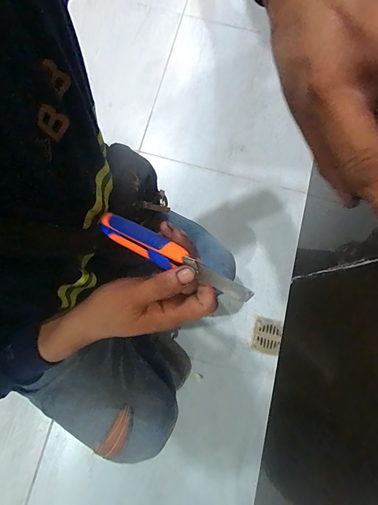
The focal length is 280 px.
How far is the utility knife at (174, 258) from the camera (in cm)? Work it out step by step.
Edges: (100, 220), (249, 298)
Actual size parallel to the image plane: about 16.6 cm
Apparent size = sqrt((249 - 100)^2 + (298 - 220)^2) = 168 px
Depth = focal length * actual size / apparent size = 280 * 16.6 / 168 = 27.7 cm
